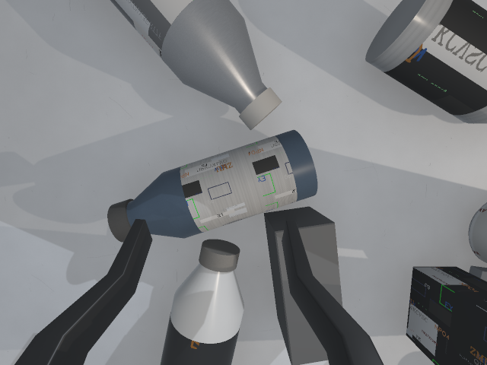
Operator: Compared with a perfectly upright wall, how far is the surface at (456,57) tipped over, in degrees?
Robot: around 56 deg
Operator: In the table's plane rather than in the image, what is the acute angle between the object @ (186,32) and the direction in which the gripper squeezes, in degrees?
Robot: around 48 deg
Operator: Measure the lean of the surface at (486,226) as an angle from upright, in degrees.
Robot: around 0 deg
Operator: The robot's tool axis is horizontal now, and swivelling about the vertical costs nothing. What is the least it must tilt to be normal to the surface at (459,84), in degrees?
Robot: around 34 deg
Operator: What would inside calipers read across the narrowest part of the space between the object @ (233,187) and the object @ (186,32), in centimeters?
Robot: around 1 cm
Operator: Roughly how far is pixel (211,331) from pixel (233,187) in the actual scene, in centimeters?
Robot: around 10 cm
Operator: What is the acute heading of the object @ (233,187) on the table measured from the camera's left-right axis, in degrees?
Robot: around 18 deg
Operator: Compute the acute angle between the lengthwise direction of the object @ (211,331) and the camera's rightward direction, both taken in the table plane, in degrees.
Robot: around 78 deg
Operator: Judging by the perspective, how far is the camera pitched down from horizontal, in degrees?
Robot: around 83 deg
